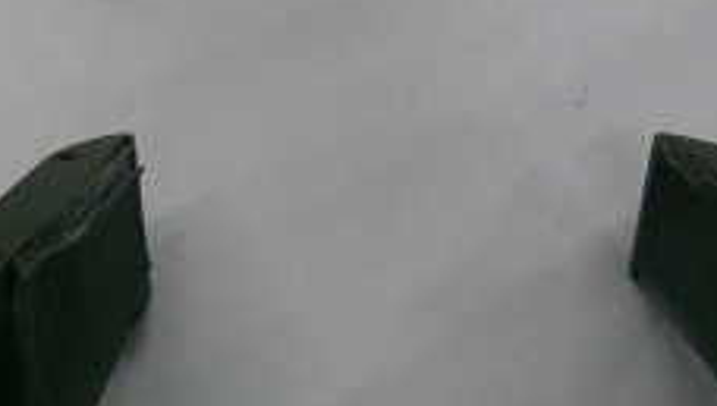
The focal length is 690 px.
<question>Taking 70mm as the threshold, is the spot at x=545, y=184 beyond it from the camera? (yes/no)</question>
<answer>yes</answer>
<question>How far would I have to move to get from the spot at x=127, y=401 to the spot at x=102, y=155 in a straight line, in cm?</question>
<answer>About 3.7cm, straight-line.</answer>
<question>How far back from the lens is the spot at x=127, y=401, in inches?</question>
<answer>Somewhere near 3.9in.</answer>
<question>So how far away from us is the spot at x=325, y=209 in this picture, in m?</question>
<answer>Around 0.112m.</answer>
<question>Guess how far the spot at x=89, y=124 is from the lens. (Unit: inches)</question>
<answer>Somewhere near 4.7in.</answer>
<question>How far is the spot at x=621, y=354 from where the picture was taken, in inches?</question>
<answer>Estimated at 4.0in.</answer>
